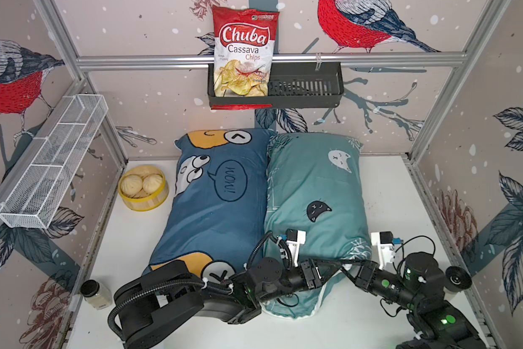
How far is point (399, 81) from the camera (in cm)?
103.2
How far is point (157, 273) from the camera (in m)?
0.503
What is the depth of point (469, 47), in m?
0.913
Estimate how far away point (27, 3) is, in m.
0.786
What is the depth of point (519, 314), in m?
0.781
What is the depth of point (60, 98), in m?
0.898
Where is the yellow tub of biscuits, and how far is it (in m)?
(142, 188), 1.086 m
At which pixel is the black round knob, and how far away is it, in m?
(455, 278), 0.789 m
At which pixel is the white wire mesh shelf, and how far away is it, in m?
(27, 205), 0.706 m
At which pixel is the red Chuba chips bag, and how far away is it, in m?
(245, 40), 0.842 m
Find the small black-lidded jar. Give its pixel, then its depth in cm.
(91, 287), 79.8 cm
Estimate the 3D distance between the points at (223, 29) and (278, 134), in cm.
45.4
